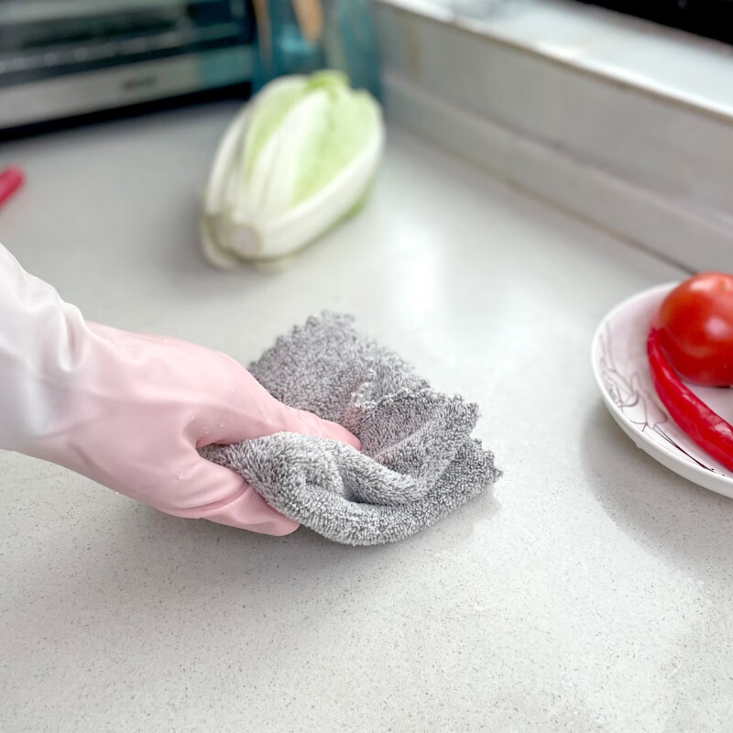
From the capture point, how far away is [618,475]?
0.58 metres

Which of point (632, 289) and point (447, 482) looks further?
point (632, 289)

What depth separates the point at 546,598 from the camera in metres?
0.49

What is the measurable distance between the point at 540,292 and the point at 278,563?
1.41 ft

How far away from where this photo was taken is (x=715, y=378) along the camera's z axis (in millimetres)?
602

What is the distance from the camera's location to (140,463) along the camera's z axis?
16.6 inches

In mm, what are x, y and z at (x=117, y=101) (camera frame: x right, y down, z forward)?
(-371, -396, 1098)

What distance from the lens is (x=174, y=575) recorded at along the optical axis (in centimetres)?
51

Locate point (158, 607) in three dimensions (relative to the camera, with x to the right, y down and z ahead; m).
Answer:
(-0.14, 0.16, 0.49)

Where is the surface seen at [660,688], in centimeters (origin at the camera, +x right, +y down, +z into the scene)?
(18, 19, 44)

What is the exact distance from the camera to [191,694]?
0.44 meters

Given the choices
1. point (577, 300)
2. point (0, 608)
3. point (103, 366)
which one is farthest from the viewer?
point (577, 300)

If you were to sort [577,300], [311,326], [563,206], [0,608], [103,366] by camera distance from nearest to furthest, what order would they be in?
[103,366] < [0,608] < [311,326] < [577,300] < [563,206]

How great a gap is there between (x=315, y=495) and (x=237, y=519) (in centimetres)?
5

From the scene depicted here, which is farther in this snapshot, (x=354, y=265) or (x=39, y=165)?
(x=39, y=165)

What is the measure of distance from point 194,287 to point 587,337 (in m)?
0.43

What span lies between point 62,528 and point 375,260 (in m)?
0.46

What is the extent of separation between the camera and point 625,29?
0.92 metres

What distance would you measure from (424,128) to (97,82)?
482 mm

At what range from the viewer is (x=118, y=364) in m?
0.41

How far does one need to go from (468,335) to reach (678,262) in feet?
0.90

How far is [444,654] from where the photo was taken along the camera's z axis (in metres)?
0.46

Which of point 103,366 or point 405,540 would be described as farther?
point 405,540
